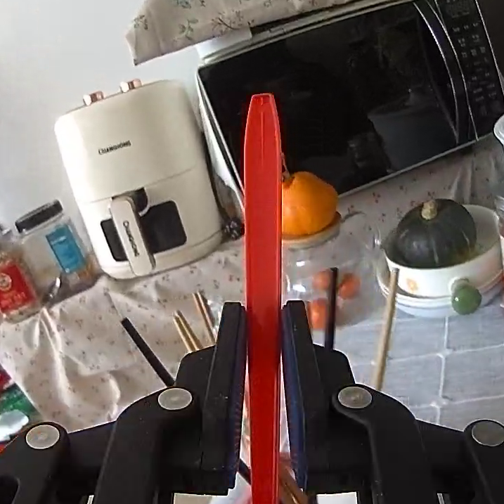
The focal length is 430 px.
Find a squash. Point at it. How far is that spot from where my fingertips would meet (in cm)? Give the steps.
Where the fingertips would meet: pixel (270, 324), depth ≈ 12.9 cm
Squash: pixel (436, 235), depth ≈ 44.8 cm
Forward = object depth - fingertip depth = 44.8 - 12.9 = 31.9 cm
Right of the fingertips ≈ 18.5 cm
Down from the fingertips ≈ -0.3 cm
Straight-line distance = √(forward² + right² + down²) = √(31.9² + 18.5² + (-0.3)²) = 36.9 cm
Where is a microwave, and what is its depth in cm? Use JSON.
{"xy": [382, 85], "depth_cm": 57.8}
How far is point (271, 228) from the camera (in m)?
0.113
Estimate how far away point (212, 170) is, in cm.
70.8
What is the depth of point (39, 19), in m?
0.769
